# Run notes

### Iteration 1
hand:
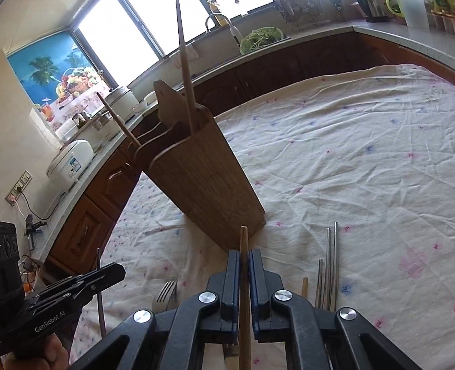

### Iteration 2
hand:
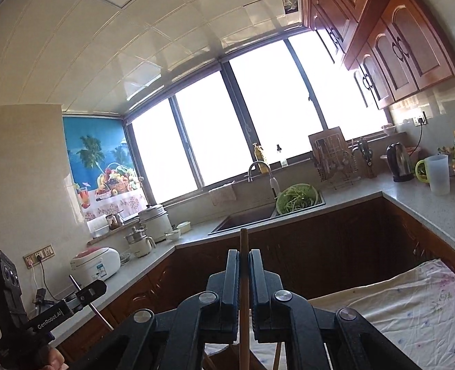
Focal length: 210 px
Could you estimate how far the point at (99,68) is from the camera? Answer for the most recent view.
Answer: I'd say 124.4 cm.
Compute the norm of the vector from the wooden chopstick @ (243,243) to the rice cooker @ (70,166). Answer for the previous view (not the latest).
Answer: Close to 131.3 cm.

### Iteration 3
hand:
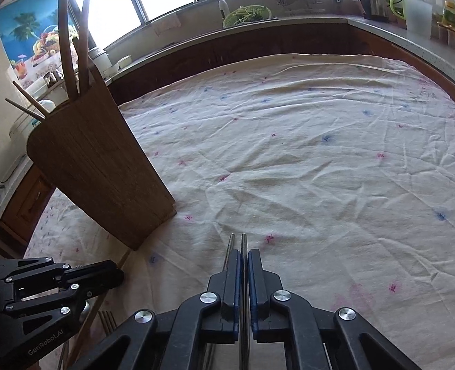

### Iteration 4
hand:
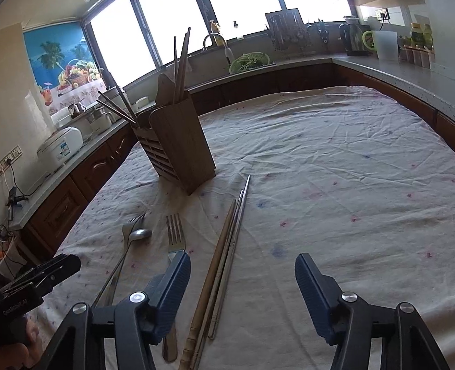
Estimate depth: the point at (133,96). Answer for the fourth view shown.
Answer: The camera is 193.4 cm from the point at (133,96).
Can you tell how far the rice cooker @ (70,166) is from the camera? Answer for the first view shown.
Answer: 101.4 cm from the camera.
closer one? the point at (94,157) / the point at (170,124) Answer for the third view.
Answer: The point at (94,157) is nearer the lens.
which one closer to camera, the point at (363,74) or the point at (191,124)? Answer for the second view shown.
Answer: Closer: the point at (363,74)
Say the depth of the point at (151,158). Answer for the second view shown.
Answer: It's about 234.0 cm away.
